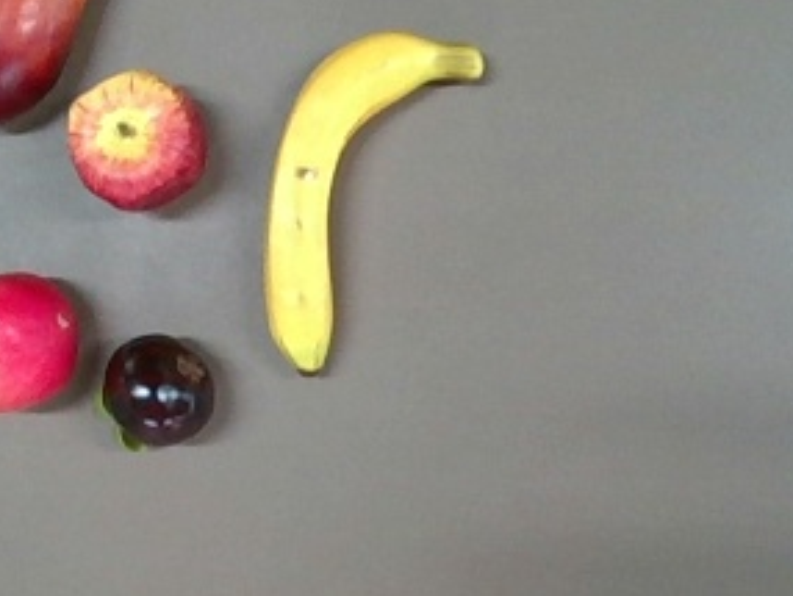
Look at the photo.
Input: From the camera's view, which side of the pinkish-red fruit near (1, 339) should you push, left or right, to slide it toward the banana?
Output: Left.
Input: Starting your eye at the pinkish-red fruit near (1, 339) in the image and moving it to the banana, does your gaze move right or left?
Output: Right.
